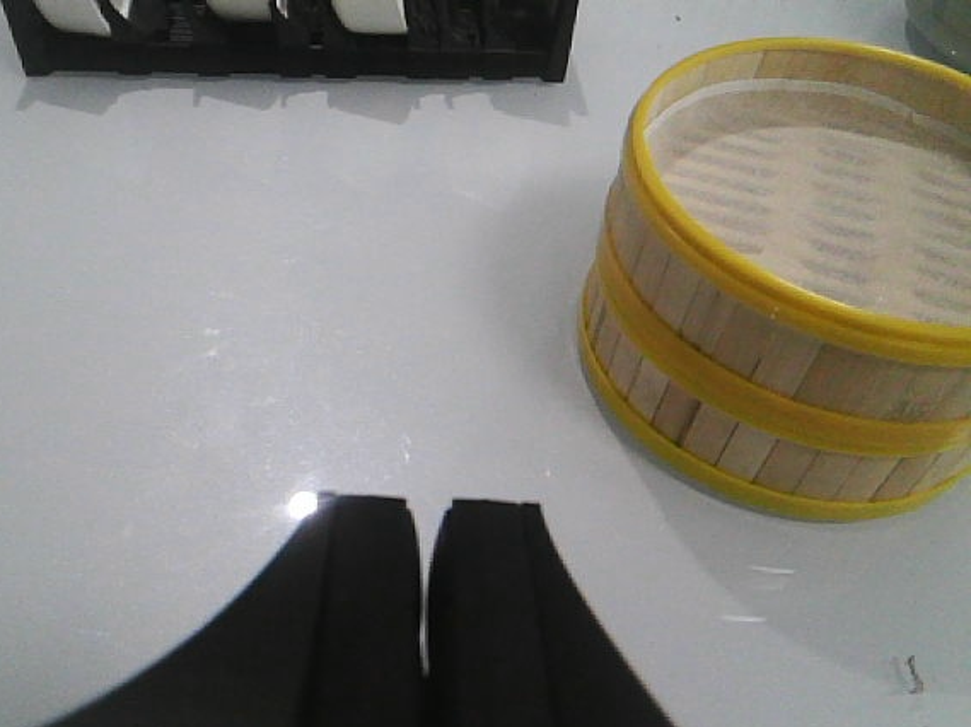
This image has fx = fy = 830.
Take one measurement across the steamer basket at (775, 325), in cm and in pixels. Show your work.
Real span ≈ 24.5 cm
Edge pixels: (776, 40), (776, 509)
Span in the image = 509 - 40 = 469 px
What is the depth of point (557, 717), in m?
0.07
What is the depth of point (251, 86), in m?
0.62
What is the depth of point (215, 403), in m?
0.43
